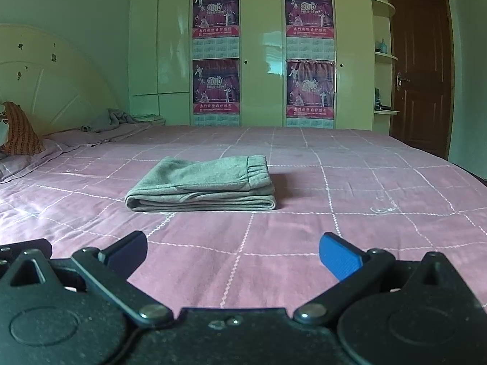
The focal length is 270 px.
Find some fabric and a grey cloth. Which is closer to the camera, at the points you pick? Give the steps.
Fabric: at (227, 183), depth ≈ 52.2 cm
Grey cloth: at (109, 120), depth ≈ 159.6 cm
Depths: 52.2 < 159.6
Closer to the camera: fabric
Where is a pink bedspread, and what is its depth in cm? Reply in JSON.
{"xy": [244, 268], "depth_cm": 33.8}
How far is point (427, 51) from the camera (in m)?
2.216
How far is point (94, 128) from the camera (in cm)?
150.7
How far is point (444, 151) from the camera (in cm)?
253.8
